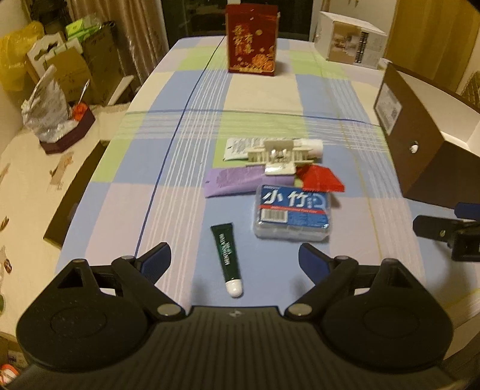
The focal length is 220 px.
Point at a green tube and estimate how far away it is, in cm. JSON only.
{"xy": [227, 255], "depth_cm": 22.7}
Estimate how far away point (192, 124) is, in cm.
37.2
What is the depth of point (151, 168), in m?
0.32
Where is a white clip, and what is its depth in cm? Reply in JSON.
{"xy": [277, 157], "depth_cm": 26.5}
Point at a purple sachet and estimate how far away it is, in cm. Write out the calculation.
Pixel: (240, 181)
Edges: (203, 184), (294, 175)
Apparent size = √((294 − 203)² + (184 − 175)²) = 91 px
Physical size ≈ 11.7 cm
Distance = focal length × physical size / apparent size = 220 × 11.7 / 91 = 28.3 cm
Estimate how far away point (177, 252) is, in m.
0.24
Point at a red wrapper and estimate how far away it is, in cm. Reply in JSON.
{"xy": [321, 179], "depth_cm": 25.0}
